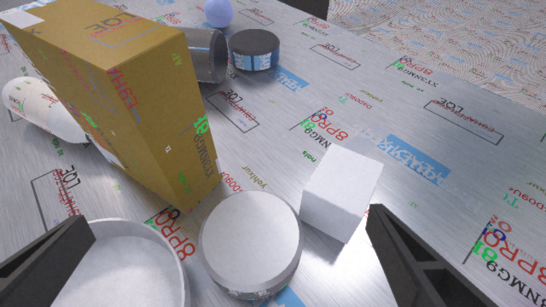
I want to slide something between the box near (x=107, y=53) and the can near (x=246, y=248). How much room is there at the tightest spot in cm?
3
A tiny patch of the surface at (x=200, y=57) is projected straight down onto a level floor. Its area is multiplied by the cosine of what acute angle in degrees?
63
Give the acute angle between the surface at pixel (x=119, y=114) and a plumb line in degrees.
0
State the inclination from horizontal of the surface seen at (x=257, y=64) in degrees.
90
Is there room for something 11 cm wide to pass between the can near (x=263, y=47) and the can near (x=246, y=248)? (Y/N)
Y
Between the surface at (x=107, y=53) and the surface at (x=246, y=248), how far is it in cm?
16
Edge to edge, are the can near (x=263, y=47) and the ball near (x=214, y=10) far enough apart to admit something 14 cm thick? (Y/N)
N
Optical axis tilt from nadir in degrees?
40
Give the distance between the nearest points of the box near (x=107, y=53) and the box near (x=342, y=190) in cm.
9
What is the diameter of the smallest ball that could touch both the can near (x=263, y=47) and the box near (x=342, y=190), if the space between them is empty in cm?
22
